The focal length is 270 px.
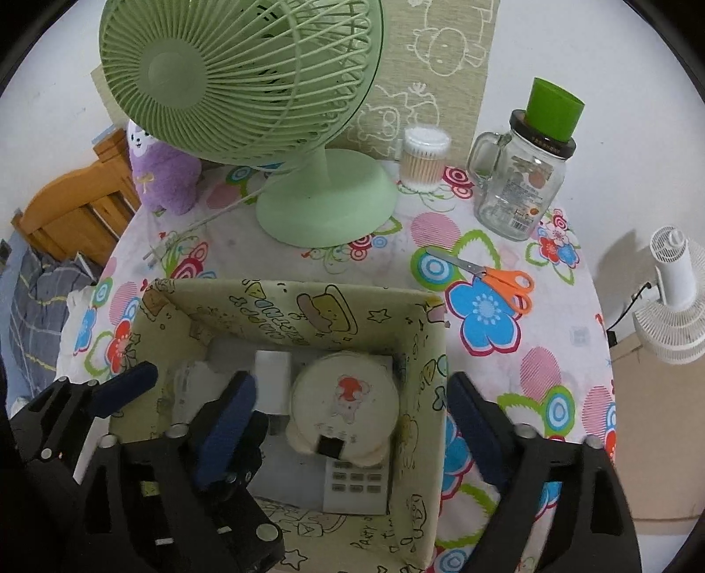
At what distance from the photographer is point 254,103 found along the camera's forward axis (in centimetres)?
11.0

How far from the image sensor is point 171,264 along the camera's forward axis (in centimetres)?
28.9

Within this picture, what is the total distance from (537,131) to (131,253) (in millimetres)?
523

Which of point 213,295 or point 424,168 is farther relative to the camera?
point 424,168

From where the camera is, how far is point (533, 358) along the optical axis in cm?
21.3

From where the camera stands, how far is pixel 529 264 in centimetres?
26.2

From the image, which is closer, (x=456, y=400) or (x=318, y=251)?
(x=456, y=400)

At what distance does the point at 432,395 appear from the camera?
0.393 feet

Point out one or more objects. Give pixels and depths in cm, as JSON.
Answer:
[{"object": "round cream gadget", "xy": [346, 403], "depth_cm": 17.1}, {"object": "flowered tablecloth", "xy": [551, 366], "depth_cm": 20.7}, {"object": "remote", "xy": [357, 483], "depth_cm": 15.5}, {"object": "green fan", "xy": [247, 88], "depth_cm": 9.9}, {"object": "paper-lined box", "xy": [423, 396], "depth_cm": 12.8}]

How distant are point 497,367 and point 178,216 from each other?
44.7 centimetres

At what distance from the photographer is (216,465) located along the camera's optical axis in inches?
2.64

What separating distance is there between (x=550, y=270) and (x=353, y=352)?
0.837ft

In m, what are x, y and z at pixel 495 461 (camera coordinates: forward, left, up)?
(0.064, -0.044, -0.049)

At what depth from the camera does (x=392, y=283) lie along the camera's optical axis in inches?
10.14

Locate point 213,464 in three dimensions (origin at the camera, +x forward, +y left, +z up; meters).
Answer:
(0.065, 0.042, -0.050)

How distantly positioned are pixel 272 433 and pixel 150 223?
37.3 cm

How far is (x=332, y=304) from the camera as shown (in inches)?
5.99

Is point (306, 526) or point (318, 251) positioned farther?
point (318, 251)
